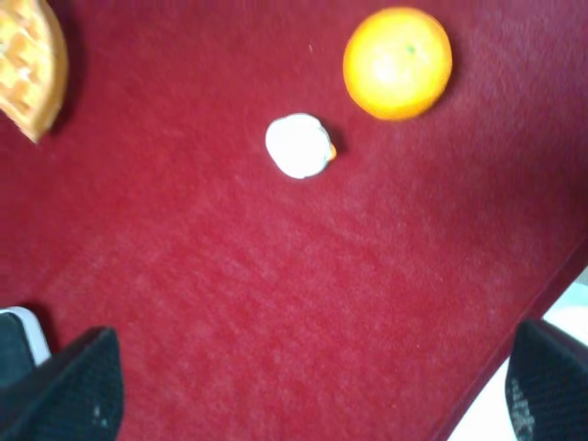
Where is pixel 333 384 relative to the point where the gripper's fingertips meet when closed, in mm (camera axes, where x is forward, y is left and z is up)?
(312, -23, -95)

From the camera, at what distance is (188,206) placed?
0.429 m

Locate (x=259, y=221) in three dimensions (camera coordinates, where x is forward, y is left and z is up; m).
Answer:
(0.433, 0.031, 0.002)

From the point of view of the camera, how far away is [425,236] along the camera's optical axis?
1.447 ft

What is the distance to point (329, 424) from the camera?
43.4 centimetres

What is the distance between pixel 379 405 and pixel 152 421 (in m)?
0.175

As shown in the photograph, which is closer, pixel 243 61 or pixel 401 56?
pixel 401 56

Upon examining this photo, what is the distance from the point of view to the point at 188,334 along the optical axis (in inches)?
16.92

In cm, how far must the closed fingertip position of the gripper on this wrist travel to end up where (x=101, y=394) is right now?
4.5

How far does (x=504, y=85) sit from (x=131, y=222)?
31.0cm

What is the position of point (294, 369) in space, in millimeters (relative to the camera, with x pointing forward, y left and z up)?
(434, 4, -113)

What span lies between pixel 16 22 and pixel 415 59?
0.272 m

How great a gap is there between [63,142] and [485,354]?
1.196ft

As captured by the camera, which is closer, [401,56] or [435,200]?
[401,56]

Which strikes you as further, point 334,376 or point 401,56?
point 334,376

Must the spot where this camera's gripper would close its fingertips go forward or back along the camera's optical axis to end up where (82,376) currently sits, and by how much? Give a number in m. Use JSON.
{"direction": "back", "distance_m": 0.020}

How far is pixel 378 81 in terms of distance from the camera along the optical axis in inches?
14.82

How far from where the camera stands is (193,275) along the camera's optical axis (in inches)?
16.93

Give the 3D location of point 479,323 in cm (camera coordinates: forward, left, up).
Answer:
(44.1, -14.2, -7.9)

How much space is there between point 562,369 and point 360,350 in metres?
0.345

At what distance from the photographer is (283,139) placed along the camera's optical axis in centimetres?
40.3

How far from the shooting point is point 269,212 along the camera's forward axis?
43.4 centimetres

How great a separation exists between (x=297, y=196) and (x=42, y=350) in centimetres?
21.8

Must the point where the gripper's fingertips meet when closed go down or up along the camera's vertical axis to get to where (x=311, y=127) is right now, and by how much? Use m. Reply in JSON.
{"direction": "up", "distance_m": 0.100}

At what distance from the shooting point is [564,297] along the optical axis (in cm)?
44.4
